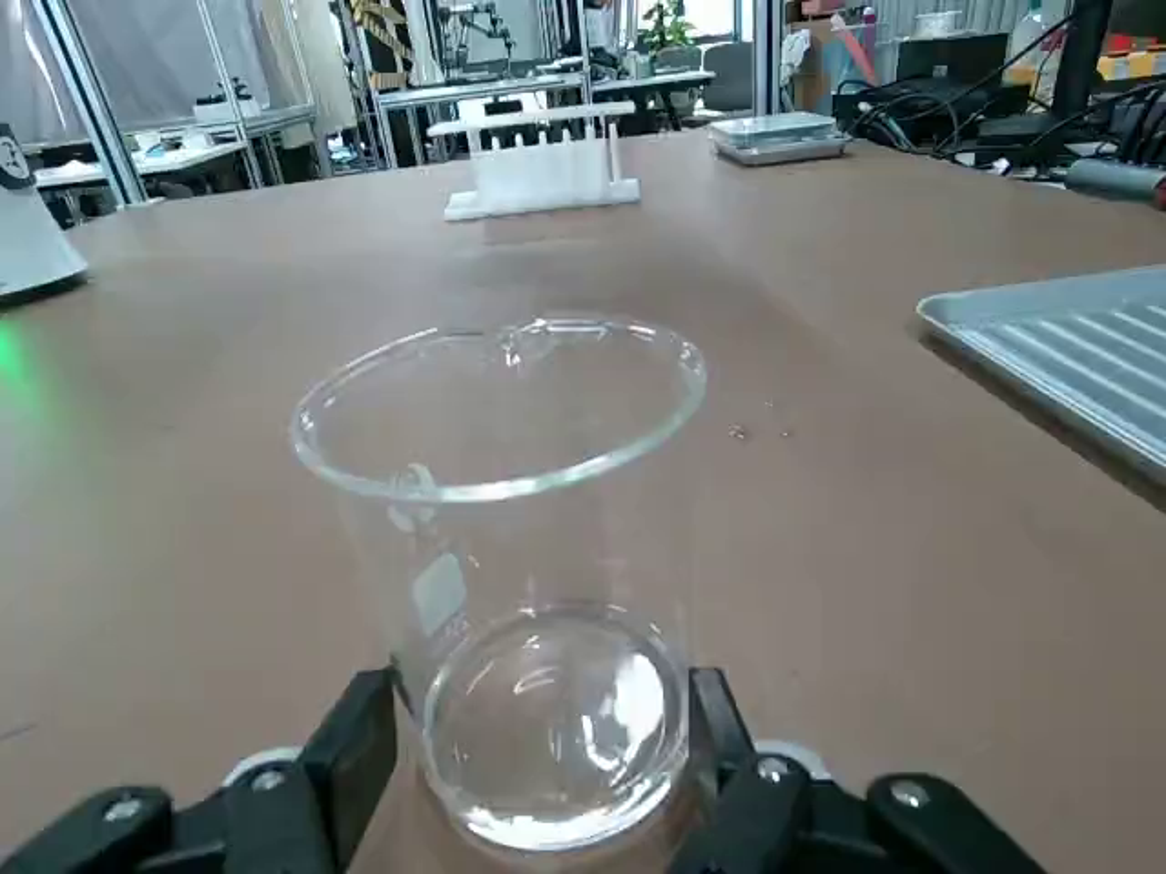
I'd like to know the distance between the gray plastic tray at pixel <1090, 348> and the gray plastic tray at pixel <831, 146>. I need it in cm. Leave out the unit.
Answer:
65
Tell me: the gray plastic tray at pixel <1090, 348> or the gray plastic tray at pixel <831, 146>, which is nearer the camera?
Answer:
gray plastic tray at pixel <1090, 348>
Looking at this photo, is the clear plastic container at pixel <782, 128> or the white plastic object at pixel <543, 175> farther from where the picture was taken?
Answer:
clear plastic container
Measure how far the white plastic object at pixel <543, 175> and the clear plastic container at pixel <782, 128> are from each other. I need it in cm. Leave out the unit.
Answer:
36
